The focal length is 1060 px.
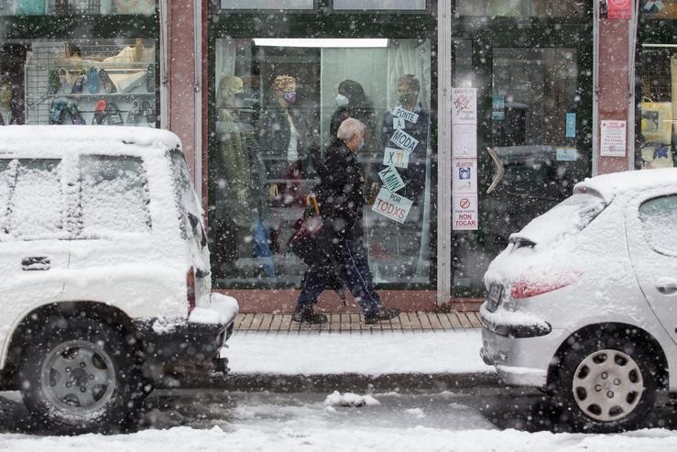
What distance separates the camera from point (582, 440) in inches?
249

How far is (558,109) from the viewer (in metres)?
11.7

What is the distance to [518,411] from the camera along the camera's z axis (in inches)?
295

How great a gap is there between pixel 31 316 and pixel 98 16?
5.75 m

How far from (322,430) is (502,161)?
18.5 ft

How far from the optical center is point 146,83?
11.6m

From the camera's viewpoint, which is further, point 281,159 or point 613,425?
point 281,159

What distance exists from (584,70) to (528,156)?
1.12m

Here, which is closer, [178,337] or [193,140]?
[178,337]

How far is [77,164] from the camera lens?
673 cm

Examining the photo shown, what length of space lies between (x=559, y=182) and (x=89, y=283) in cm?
657

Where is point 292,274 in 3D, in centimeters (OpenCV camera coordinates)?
(-50, 53, 1162)

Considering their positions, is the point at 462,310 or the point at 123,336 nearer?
the point at 123,336

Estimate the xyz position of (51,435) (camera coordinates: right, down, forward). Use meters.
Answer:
(-1.81, 1.32, 6.68)

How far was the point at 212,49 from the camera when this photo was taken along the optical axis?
1153cm

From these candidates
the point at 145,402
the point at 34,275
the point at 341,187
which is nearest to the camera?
the point at 34,275

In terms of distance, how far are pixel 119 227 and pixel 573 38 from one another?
6.67m

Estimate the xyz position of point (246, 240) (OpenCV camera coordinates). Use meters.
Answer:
(-1.01, 0.16, 11.68)

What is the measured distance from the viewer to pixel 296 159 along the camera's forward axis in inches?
458

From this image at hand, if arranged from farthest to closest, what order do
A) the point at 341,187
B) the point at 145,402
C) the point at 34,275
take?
the point at 341,187
the point at 145,402
the point at 34,275

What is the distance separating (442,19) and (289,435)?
6223mm

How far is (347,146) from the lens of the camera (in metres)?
10.6

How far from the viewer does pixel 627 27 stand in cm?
1148
